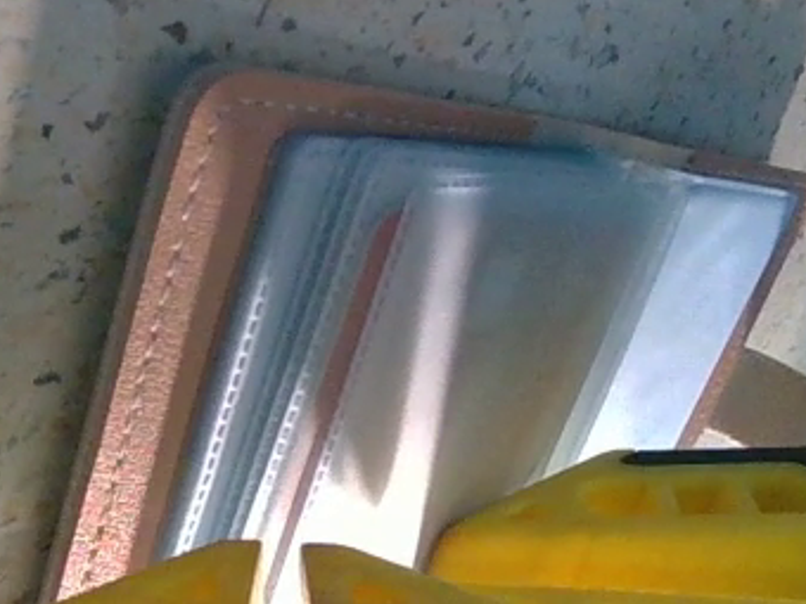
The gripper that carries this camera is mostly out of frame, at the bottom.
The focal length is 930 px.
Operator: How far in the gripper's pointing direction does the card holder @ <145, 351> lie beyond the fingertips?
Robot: 0.010m
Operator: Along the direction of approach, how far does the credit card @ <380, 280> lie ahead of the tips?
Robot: 0.025m
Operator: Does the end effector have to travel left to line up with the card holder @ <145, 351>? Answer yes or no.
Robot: yes
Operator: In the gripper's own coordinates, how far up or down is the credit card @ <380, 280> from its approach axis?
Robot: up: 0.022m
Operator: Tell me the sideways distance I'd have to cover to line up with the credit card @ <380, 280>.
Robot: right: 0.011m
